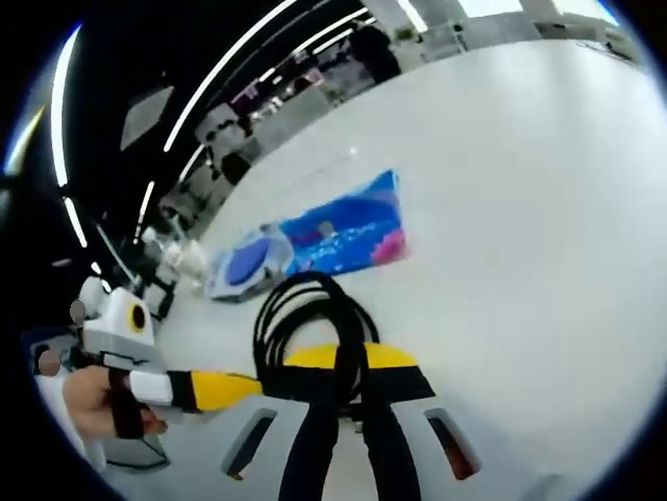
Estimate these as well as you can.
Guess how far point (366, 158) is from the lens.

~30.3 cm

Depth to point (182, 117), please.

~287.5 cm

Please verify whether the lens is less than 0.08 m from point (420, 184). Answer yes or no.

no

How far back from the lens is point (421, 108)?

~31.8 cm

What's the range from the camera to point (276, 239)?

~25.8 cm

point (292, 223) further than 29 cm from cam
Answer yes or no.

no

